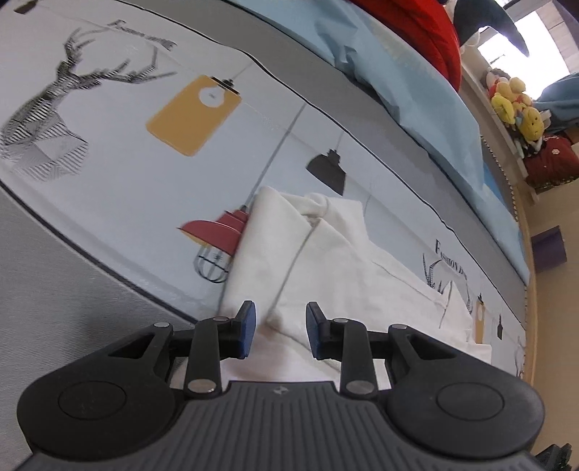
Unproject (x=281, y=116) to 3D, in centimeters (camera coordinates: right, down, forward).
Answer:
(-0.2, -15.8, 30.9)

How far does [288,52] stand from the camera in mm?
371

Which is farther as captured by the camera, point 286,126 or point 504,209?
point 504,209

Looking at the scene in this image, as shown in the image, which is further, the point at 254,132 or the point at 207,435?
the point at 254,132

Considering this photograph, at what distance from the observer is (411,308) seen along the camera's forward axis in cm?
32.6

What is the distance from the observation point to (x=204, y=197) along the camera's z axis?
0.754 ft

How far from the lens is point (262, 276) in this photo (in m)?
0.227

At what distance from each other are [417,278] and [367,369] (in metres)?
0.328

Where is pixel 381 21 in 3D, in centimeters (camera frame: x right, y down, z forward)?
(20.2, -45.4, 38.3)

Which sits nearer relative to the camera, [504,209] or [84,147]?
[84,147]

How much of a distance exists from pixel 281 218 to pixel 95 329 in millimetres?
187

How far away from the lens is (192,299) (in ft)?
0.657

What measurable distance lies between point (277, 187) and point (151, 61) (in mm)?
223

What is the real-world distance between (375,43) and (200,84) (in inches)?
14.56

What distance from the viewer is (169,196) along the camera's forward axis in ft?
0.700

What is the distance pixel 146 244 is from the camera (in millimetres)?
194

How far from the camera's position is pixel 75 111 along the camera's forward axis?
0.181 metres

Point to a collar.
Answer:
[343,216]
